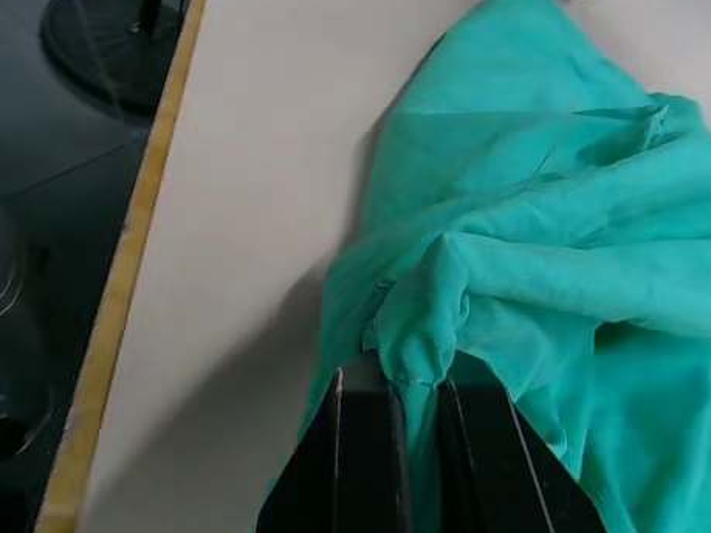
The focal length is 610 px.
distance from camera to point <414, 44>?
30.2 centimeters
Does the gap between the lens and point <245, 304> exceed 8 centimeters?
Yes
I need the actual distance from point <360, 206> to point <539, 402>, not the on-screen one.
10.5 centimeters
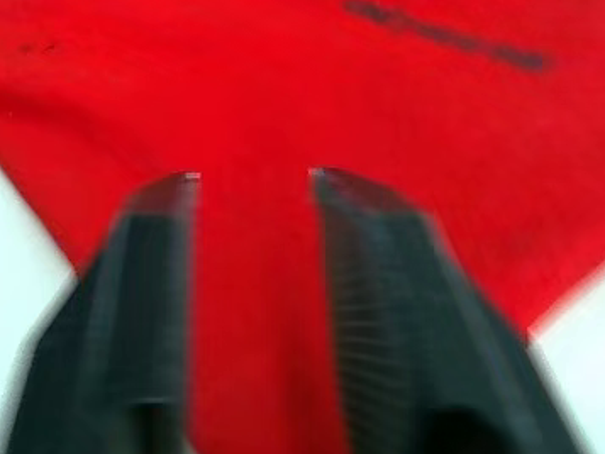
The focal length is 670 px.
distance from camera to point <461, 307>?
6.9 centimeters
Does the gap between the lens and point <17, 87> exceed 40 centimeters?
No
I need the actual distance from point <571, 71> to point <477, 11>, not the on-screen one.
3.8 centimeters
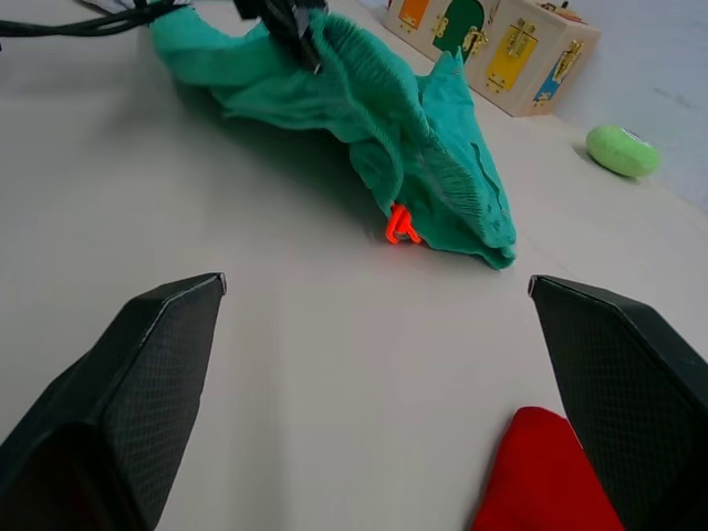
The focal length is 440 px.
distance from camera to point <308, 443>?
18.3 centimeters
Does the gap between the lens and point <497, 471> exceed 50 centimeters?
No
I need the actual distance from point <269, 422> to point <497, 471>, not the on-screen one.
10.4 centimeters
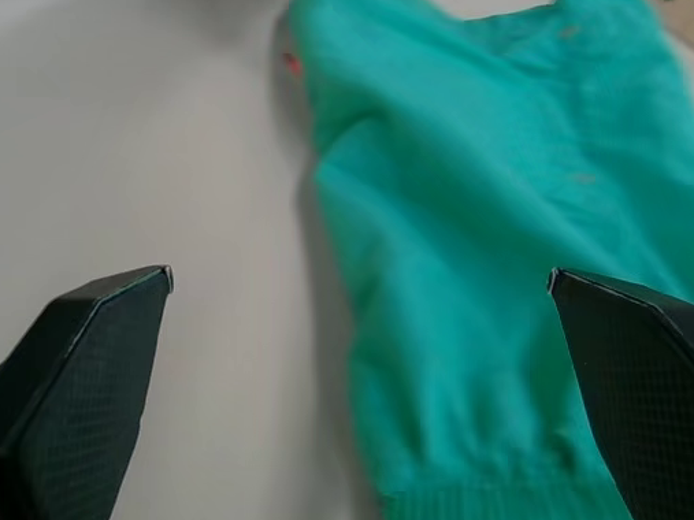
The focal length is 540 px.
distance from camera to point <635, 112>?
27.4 centimeters
Does the gap between the lens and point <375, 300> exceed 30 centimeters?
No
I need the actual distance from point <635, 112> to point <426, 476>, not the on-screen one.
22.6 centimeters
